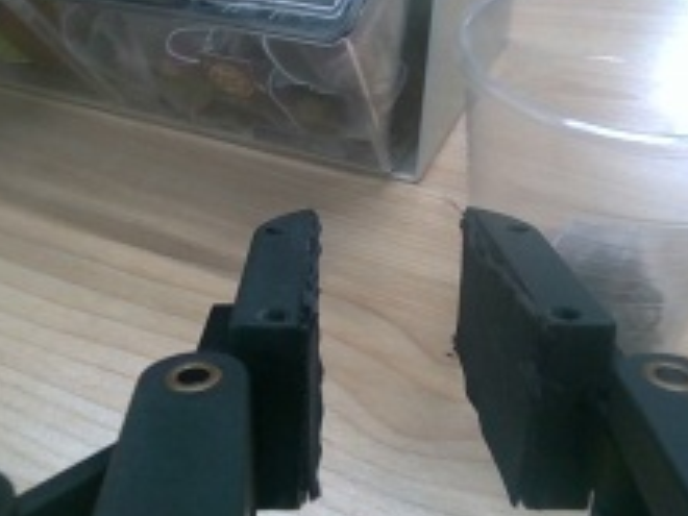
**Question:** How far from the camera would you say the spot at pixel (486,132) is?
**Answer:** 13cm

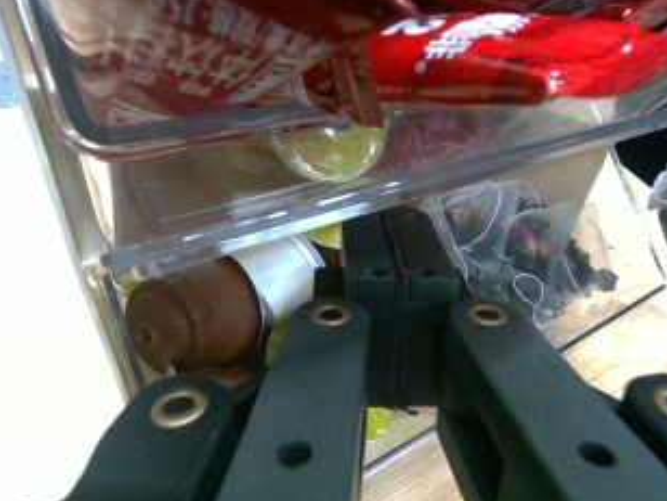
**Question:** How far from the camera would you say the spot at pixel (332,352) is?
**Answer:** 7cm

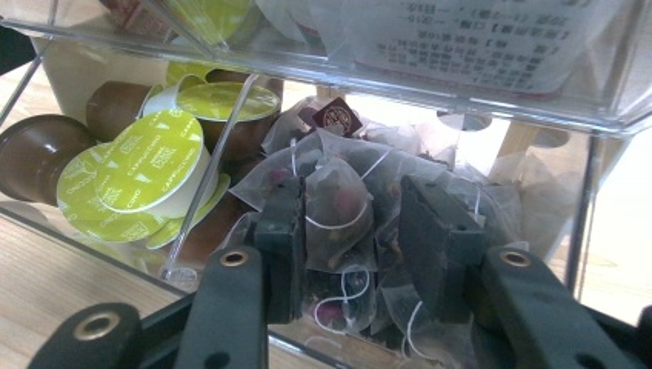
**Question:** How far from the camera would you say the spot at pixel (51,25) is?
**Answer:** 16cm

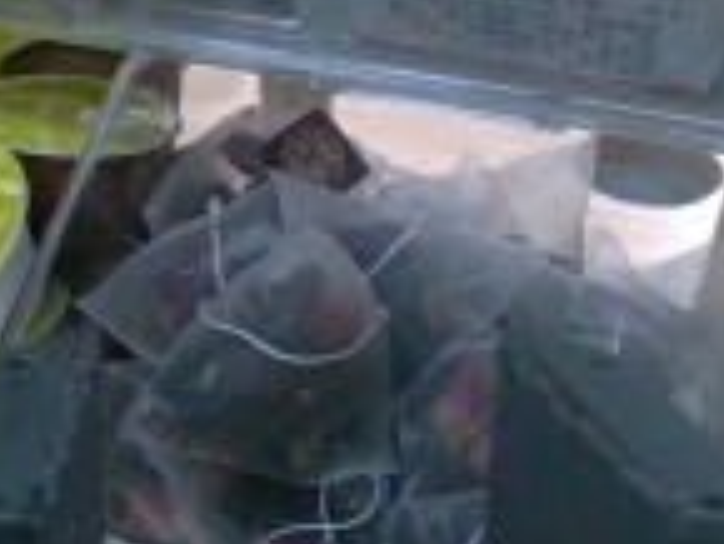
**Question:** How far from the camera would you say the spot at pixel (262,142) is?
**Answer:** 25cm

